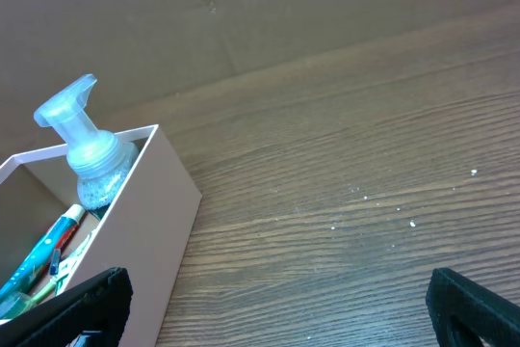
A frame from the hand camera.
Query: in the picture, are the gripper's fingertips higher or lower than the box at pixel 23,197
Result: Lower
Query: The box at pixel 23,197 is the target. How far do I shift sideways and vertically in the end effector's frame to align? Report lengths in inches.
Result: Left 11.0 in; down 3.8 in
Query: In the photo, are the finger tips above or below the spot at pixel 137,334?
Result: Above
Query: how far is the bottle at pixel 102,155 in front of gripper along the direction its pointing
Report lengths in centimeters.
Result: About 16.7 cm
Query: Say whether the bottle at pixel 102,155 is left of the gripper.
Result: Yep
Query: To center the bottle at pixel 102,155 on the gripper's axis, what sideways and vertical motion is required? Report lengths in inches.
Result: Left 5.7 in; down 0.9 in
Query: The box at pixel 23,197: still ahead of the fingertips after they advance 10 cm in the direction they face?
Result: Yep
